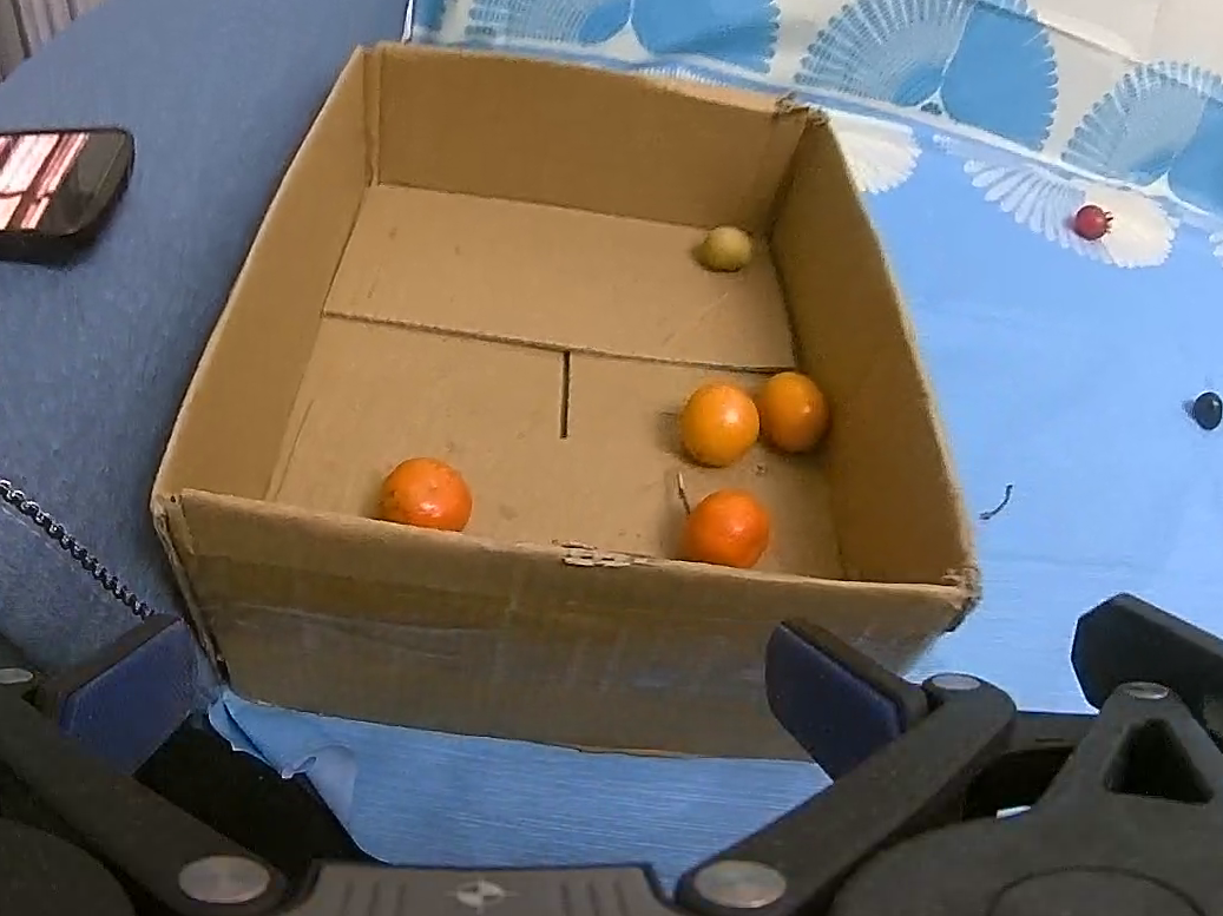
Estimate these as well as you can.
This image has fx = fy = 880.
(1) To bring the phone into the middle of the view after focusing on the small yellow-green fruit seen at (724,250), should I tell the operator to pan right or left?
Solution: left
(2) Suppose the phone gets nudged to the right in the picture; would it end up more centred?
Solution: yes
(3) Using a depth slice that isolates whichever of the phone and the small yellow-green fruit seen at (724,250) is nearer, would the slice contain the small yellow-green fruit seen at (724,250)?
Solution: no
